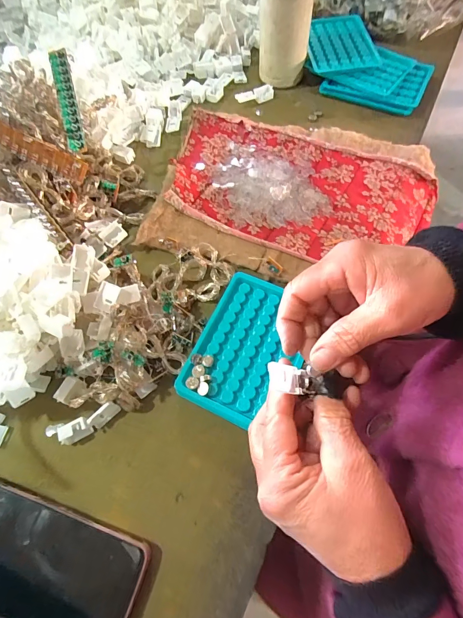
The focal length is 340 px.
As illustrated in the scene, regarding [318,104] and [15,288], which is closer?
[15,288]

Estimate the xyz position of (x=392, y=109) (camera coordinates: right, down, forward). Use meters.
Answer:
(0.218, -0.270, 0.462)

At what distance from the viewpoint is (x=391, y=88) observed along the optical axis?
0.46 meters

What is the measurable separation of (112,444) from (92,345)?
94 millimetres

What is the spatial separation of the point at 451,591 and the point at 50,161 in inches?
18.63

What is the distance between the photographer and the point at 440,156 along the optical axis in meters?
1.34

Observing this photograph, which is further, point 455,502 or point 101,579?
point 101,579

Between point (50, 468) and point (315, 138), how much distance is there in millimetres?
471

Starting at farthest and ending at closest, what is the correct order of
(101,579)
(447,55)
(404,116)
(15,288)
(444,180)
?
(444,180)
(447,55)
(404,116)
(15,288)
(101,579)

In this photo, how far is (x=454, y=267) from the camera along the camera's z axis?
21.5 centimetres

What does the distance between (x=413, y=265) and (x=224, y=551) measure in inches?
10.21

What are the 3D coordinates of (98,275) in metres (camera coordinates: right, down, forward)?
(-0.132, -0.033, 0.339)

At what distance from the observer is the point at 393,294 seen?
216mm

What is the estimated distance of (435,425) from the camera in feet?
0.79

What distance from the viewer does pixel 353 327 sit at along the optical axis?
228 mm

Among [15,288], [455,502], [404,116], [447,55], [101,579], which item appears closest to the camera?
[455,502]

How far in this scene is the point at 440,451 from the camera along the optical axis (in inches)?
8.77

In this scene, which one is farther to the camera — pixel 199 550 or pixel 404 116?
pixel 404 116

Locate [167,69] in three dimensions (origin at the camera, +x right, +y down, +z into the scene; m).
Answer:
(-0.097, -0.363, 0.519)

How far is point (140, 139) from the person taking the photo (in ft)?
1.55

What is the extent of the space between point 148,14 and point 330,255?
1.762 ft

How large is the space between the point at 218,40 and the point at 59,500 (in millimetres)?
641

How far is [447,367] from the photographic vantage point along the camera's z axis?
26.6 centimetres
